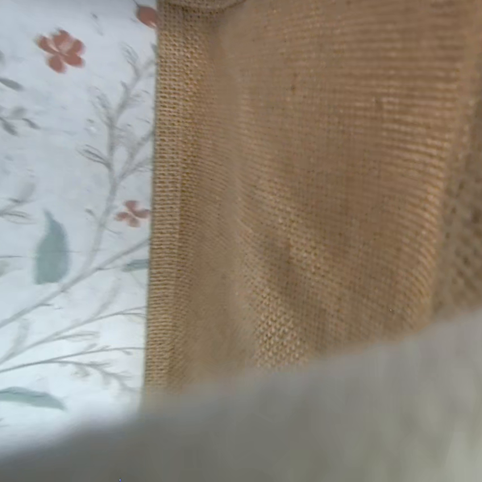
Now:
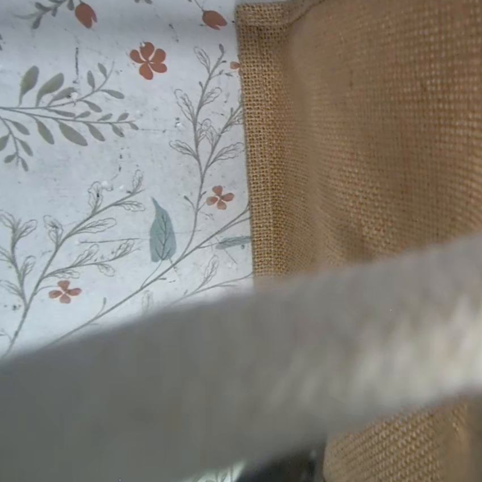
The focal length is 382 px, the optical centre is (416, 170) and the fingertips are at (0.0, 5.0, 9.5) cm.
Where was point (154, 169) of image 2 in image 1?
[52, 175]
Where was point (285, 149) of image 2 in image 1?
[202, 147]
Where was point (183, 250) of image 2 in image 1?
[79, 272]
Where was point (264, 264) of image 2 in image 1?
[162, 276]
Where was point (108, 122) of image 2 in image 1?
out of view
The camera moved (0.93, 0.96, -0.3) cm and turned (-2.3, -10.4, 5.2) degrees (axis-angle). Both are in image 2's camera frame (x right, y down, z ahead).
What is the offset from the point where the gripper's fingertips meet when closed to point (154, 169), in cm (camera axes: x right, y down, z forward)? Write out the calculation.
Match in image 1: (52, 175)
Lens distortion: small
Without the rotation = (52, 175) rotated by (2.3, 10.4, -5.2) degrees = (167, 186)
Shift in y = 186 − 169 = 17 px
Pixels from centre = 186 − 170 = 16 px
Depth = (focal length × move down − pixels from centre × move ahead) / shift = (382 × 0.96 − 16 × (-0.3)) / 17 = (366.72 − (-4.8)) / 17 = 371.52 / 17 = 21.9 cm
Right of the camera = (x − centre x) × depth / focal length = (154 − 416) × 21.9 / 382 = -15.0 cm
Down from the camera = (y − centre y) × depth / focal length = (169 − 170) × 21.9 / 382 = -0.1 cm
Offset = (right, down, depth) − fingertips = (-15.0, -0.1, 21.9) − (0.0, 5.0, 9.5) = (-15.0, -5.1, 12.4) cm
If I closed now, would that point be between the fingertips? no
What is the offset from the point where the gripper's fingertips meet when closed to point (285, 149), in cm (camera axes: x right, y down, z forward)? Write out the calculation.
Match in image 1: (202, 147)
Lens distortion: small
Without the rotation = (202, 147) rotated by (2.3, 10.4, -5.2) degrees = (283, 149)
Shift in x = 283 − 285 = -2 px, too small to triangulate
Depth ≈ 22.0 cm
Right of the camera = (x − centre x) × depth / focal length = (285 − 416) × 22.0 / 382 = -7.5 cm
Down from the camera = (y − centre y) × depth / focal length = (149 − 170) × 22.0 / 382 = -1.2 cm
Offset = (right, down, depth) − fingertips = (-7.5, -1.2, 22.0) − (0.0, 5.0, 9.5) = (-7.5, -6.2, 12.5) cm
If I closed now, would that point be between the fingertips? no
